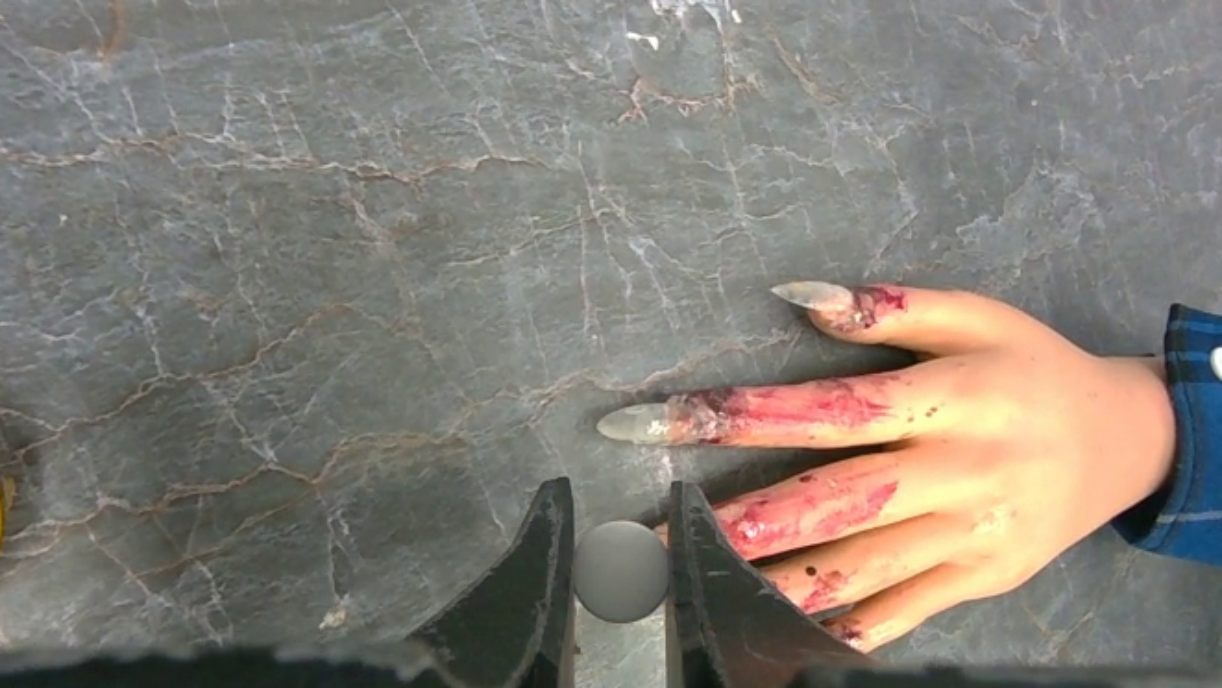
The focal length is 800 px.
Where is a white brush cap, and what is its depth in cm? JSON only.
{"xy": [622, 570], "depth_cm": 11.9}
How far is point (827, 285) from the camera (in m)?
0.207
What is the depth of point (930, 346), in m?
0.225
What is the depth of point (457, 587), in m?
0.163
